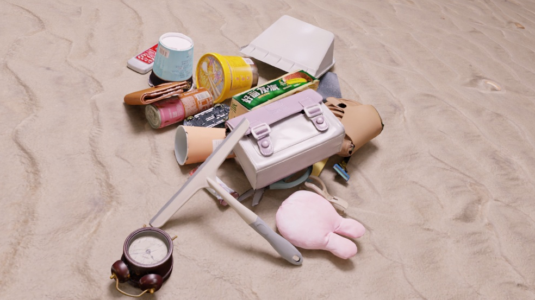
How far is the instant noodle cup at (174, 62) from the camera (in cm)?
117.5
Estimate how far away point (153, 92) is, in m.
1.054
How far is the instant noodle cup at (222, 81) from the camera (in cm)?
119.1
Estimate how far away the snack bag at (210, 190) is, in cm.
95.1
